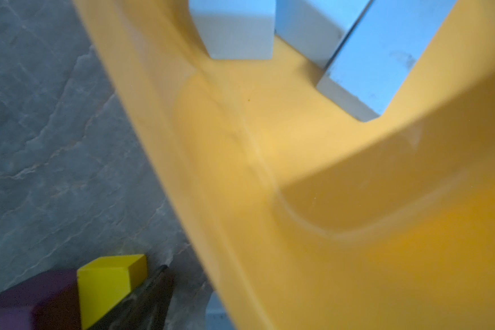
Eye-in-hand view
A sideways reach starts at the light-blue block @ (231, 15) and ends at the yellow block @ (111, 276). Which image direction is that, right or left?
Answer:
Left
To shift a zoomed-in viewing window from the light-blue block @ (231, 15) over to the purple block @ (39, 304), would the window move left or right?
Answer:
Left
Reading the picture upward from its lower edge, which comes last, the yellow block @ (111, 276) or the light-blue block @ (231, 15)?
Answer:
The light-blue block
